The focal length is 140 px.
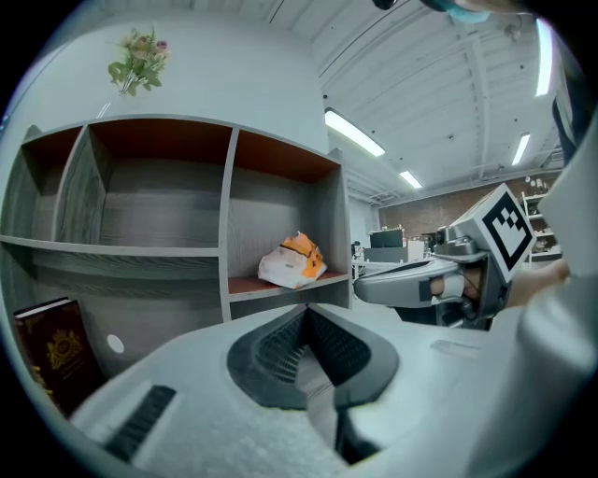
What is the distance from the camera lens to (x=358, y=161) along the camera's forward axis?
274.1 centimetres

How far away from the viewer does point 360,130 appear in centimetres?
144.5

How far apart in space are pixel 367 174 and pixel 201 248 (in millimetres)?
3975

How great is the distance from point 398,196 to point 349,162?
9.573 ft

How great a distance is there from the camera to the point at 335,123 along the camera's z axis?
136.4cm

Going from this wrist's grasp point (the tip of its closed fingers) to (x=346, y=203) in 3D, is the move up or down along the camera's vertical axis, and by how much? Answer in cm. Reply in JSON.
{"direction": "up", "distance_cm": 13.4}

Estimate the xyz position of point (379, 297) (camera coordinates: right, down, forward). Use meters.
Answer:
(0.077, 0.059, 0.122)

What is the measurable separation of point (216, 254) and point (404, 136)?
3126 millimetres

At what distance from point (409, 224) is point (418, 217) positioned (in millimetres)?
397

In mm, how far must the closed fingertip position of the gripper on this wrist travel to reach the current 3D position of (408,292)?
89

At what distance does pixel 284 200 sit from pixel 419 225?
5.464 meters

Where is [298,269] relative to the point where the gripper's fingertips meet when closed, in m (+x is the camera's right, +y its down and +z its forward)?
(-0.012, -0.002, 0.116)

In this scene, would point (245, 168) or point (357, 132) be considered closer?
point (245, 168)

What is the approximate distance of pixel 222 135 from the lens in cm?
20.4

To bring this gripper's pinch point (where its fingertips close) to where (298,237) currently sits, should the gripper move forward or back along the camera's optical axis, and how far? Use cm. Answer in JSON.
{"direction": "forward", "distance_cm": 13.7}

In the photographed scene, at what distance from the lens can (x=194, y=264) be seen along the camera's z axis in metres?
0.248

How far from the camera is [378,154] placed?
188.2 centimetres

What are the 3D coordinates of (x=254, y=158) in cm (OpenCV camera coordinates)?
(-10.5, -18.0, 28.5)

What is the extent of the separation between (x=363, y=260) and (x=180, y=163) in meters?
2.811

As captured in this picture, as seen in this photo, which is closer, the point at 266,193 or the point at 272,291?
the point at 272,291

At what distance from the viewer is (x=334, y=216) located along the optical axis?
353mm

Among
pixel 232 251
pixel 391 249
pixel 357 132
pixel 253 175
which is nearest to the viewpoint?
pixel 232 251

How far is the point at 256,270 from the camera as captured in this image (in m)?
0.326

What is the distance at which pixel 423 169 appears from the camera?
2.714m

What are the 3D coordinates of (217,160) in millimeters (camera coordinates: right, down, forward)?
(-192, -178, 270)

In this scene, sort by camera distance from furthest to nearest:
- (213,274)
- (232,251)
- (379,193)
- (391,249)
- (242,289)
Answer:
(379,193)
(391,249)
(232,251)
(213,274)
(242,289)
